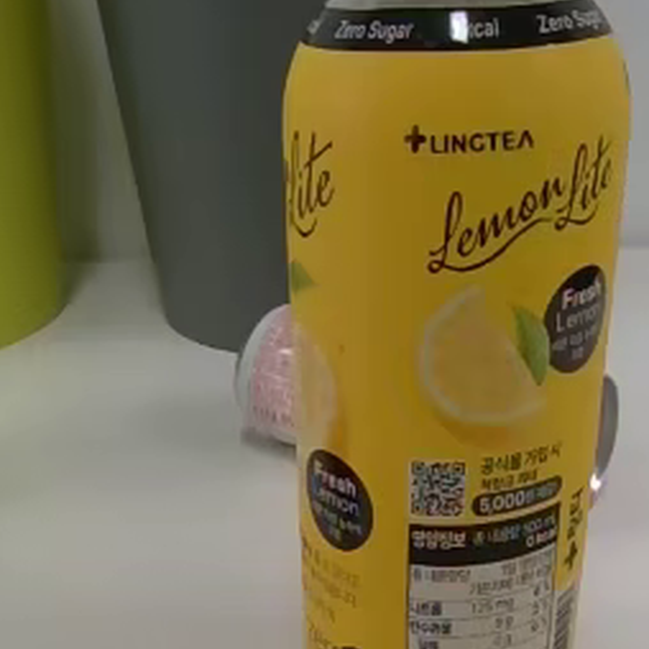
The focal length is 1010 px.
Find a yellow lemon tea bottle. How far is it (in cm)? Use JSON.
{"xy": [456, 152], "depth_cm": 15.7}
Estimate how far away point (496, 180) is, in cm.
15.9
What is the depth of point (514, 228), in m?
0.164
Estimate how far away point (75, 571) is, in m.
0.325
